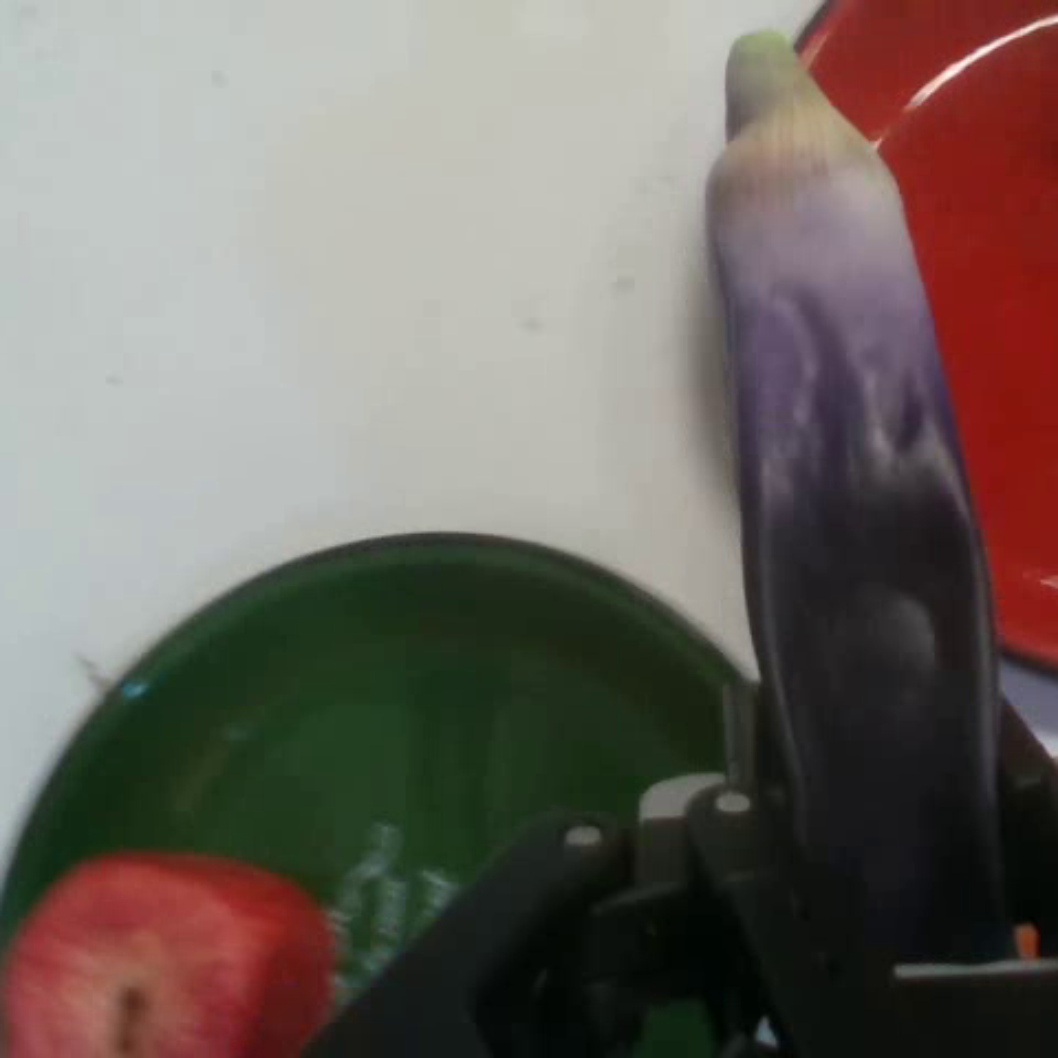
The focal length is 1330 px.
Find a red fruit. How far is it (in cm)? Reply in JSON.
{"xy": [155, 953], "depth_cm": 30.6}
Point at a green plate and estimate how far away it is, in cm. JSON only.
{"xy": [364, 717], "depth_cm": 37.2}
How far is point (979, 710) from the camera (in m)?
0.146
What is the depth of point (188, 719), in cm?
36.6
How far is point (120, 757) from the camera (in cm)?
35.7
